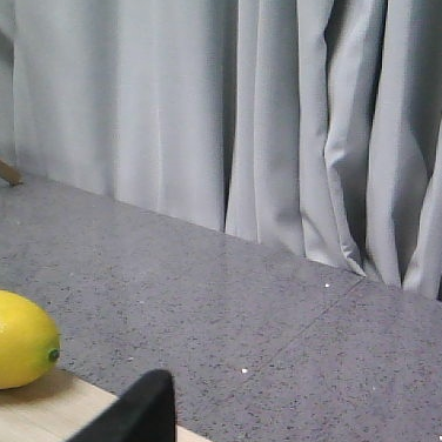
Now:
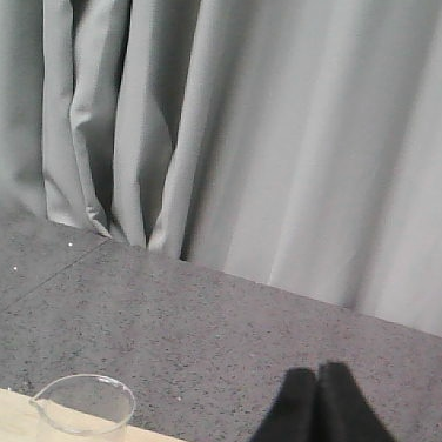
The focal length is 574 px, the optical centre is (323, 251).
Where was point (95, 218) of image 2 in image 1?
[350, 256]
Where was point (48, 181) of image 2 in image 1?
[305, 220]
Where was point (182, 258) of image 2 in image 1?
[440, 298]
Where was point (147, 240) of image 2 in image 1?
[402, 278]
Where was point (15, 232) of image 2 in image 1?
[277, 273]
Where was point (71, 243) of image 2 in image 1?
[327, 284]
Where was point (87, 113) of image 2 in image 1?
[341, 149]
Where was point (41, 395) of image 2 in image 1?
out of view
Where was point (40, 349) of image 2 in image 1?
[301, 412]
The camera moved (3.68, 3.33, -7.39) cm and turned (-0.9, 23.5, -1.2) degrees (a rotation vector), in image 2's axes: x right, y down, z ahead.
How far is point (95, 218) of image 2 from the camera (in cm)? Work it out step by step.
Match in image 1: (350, 256)
Lens distortion: small
With the camera's turn undone = (350, 256) rotated by (0.9, -23.5, 1.2) degrees = (105, 245)
Shift in y = 245 − 218 = 27 px
Pixels from centre = 245 − 251 = -6 px
Depth = (focal length × move down − pixels from centre × move ahead) ÷ shift = (574 × 3.33 − (-6) × (-7.39)) ÷ 27 = (1911.42 − 44.34) ÷ 27 = 1867.08 ÷ 27 = 69.2 cm
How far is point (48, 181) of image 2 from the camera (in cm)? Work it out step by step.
Match in image 1: (305, 220)
Lens distortion: small
With the camera's turn undone = (305, 220) rotated by (0.9, -23.5, 1.2) degrees = (52, 204)
Shift in y = 204 − 181 = 23 px
Pixels from centre = 204 − 251 = -47 px
Depth = (focal length × move down − pixels from centre × move ahead) ÷ shift = (574 × 3.33 − (-47) × (-7.39)) ÷ 23 = (1911.42 − 347.33) ÷ 23 = 1564.09 ÷ 23 = 68.0 cm
